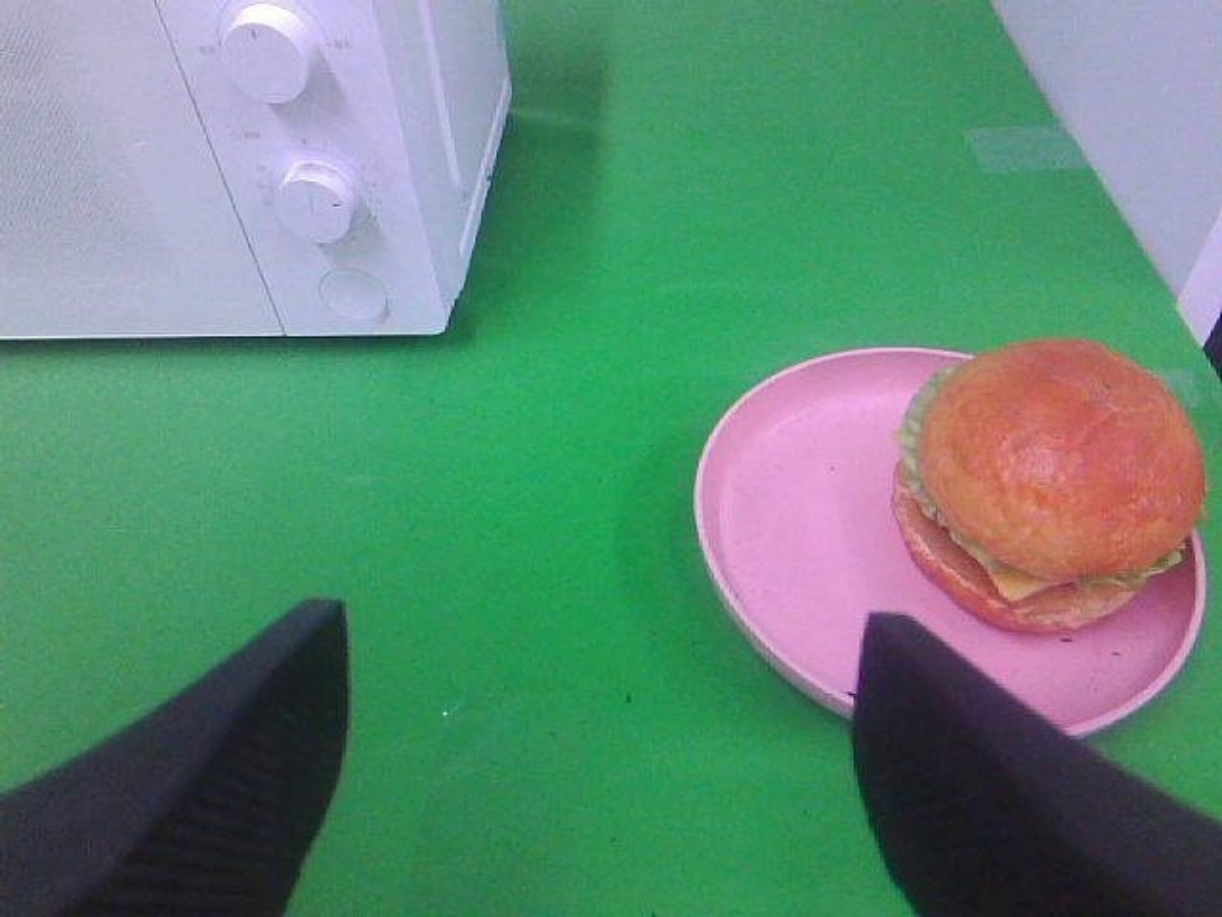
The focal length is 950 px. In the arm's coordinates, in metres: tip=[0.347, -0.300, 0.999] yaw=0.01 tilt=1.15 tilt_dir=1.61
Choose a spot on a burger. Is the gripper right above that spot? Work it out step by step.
Burger: at (1054, 480)
Spot straight below the gripper: below the image
Offset right in the image ≈ 0.151 m
Offset up in the image ≈ 0.161 m
Image right, in the arm's axes = (cos(yaw), sin(yaw)) = (cos(0.01), sin(0.01)) = (1.000, 0.010)
Image up, in the arm's axes = (-sin(yaw), cos(yaw)) = (-0.010, 1.000)
Move = offset right * image right + offset up * image up = 0.151 * (1.000, 0.010) + 0.161 * (-0.010, 1.000) = (0.149, 0.163) m
Goal = tip + move = (0.347, -0.300) + (0.149, 0.163) = (0.496, -0.137) m
Length of the move = sqrt(0.149^2 + 0.163^2) = 0.221 m
Lined up (within 0.02 m)? 0.221 >= 0.02, so no
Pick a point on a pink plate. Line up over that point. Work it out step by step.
Pink plate: at (802, 518)
Spot straight below the gripper: below the image
Offset right in the image ≈ 0.081 m
Offset up in the image ≈ 0.219 m
Image right, in the arm's axes = (cos(yaw), sin(yaw)) = (cos(0.01), sin(0.01)) = (1.000, 0.010)
Image up, in the arm's axes = (-sin(yaw), cos(yaw)) = (-0.010, 1.000)
Move = offset right * image right + offset up * image up = 0.081 * (1.000, 0.010) + 0.219 * (-0.010, 1.000) = (0.079, 0.220) m
Goal = tip + move = (0.347, -0.300) + (0.079, 0.220) = (0.426, -0.080) m
Length of the move = sqrt(0.079^2 + 0.220^2) = 0.234 m
Lined up to begin with (within 0.02 m)? 0.234 >= 0.02, so no
